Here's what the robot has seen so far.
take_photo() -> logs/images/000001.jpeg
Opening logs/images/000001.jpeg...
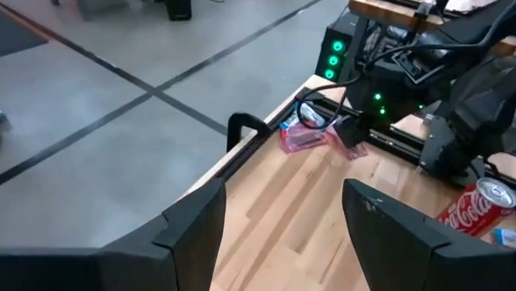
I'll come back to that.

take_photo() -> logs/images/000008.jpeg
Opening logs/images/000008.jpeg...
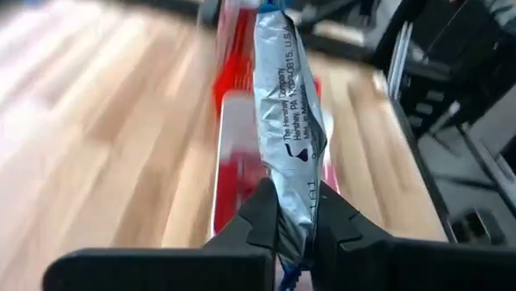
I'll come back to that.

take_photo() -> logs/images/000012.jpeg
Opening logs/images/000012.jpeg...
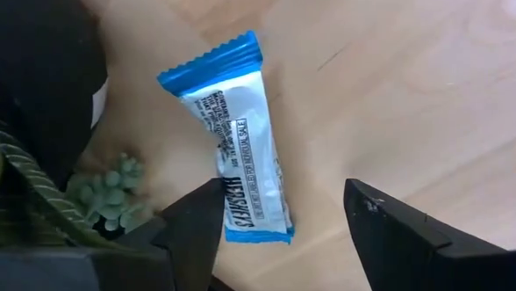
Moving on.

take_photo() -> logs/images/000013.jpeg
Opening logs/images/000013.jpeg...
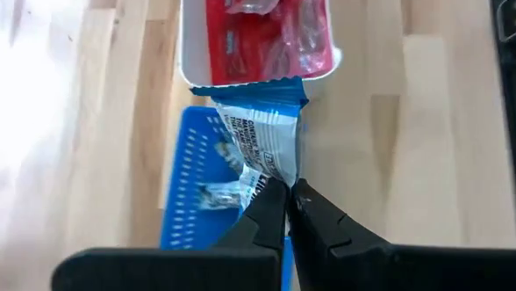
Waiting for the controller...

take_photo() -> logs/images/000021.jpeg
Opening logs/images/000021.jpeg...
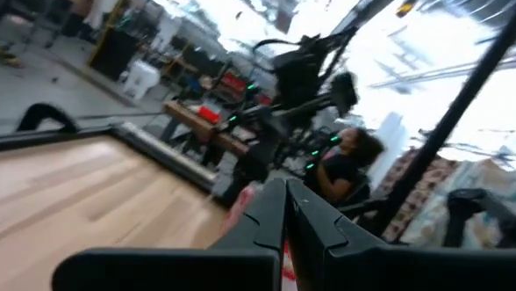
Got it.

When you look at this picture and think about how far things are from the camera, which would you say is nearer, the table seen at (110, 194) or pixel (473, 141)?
the table seen at (110, 194)
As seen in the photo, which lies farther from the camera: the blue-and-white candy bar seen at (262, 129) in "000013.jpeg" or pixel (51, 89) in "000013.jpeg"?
pixel (51, 89) in "000013.jpeg"
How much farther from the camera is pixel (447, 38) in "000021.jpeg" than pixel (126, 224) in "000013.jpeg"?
3.04 meters
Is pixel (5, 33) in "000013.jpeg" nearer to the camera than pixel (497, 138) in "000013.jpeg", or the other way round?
pixel (497, 138) in "000013.jpeg"
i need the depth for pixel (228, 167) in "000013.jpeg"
0.30 meters
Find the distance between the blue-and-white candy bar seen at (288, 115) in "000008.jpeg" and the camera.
0.10 meters
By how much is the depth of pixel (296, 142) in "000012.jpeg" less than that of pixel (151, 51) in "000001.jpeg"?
2.53 meters
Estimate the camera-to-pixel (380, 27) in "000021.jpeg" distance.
3.78 meters
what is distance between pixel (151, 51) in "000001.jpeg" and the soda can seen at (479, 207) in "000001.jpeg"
2.76 meters
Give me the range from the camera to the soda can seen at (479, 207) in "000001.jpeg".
0.42 meters
